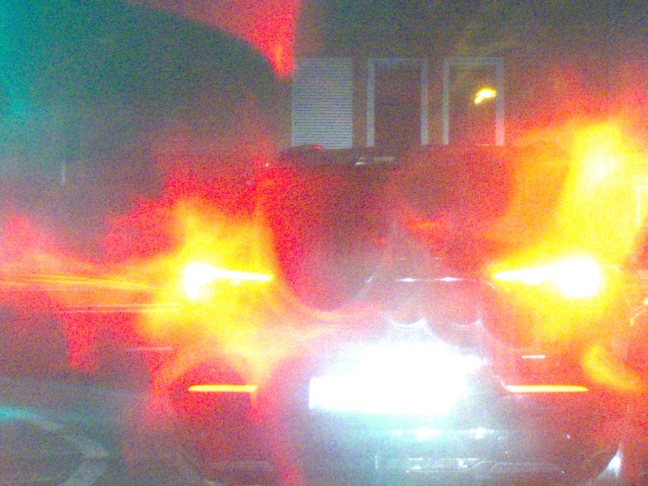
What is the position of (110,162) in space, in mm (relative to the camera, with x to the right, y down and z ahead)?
(-2856, -1072, 31216)

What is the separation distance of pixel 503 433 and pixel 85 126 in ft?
76.3

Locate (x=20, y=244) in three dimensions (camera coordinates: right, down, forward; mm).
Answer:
(-3681, 9, 28276)

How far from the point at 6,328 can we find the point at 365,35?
6.24m

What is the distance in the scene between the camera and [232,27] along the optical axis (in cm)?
3063

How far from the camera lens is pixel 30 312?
92.5 feet

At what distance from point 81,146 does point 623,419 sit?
76.8ft

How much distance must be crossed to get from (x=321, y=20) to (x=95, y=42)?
3047mm

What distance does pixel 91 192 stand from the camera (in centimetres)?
2822

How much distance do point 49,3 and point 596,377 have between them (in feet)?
77.3

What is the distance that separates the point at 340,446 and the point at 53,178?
75.9 feet

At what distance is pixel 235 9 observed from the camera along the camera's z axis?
100ft

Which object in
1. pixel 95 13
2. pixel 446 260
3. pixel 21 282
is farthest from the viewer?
pixel 95 13

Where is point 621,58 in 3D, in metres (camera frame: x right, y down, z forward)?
(3.88, -2.39, 30.22)

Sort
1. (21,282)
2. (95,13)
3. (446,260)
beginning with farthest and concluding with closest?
1. (95,13)
2. (21,282)
3. (446,260)

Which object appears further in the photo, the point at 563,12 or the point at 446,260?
the point at 563,12

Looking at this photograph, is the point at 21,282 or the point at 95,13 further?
the point at 95,13

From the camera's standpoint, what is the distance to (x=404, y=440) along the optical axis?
8.28m

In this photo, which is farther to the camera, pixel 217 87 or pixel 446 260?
pixel 217 87

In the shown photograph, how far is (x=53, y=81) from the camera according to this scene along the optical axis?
31056mm

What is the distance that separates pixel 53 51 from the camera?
31062mm

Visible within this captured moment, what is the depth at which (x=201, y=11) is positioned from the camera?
30.5 m

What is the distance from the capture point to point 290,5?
30564mm
